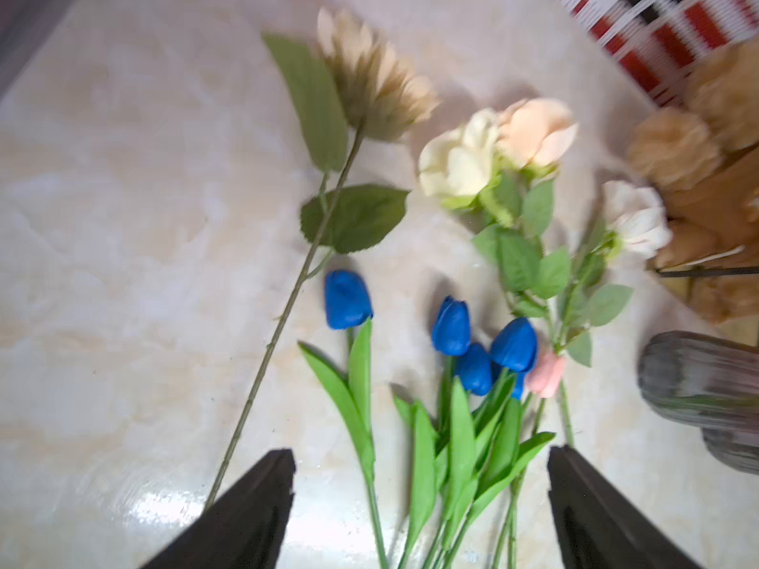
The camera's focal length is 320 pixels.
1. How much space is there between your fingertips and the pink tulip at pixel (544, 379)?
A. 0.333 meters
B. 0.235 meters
B.
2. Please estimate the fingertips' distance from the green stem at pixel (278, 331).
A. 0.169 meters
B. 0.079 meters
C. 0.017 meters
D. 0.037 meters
A.
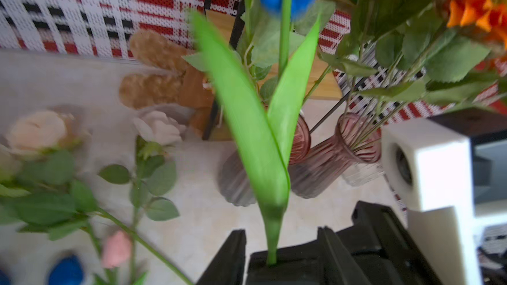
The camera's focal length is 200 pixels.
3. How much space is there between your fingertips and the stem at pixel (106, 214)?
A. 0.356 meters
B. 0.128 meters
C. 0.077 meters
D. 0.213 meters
A.
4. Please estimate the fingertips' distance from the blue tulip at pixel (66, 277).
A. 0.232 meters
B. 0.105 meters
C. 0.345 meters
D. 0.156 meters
C.
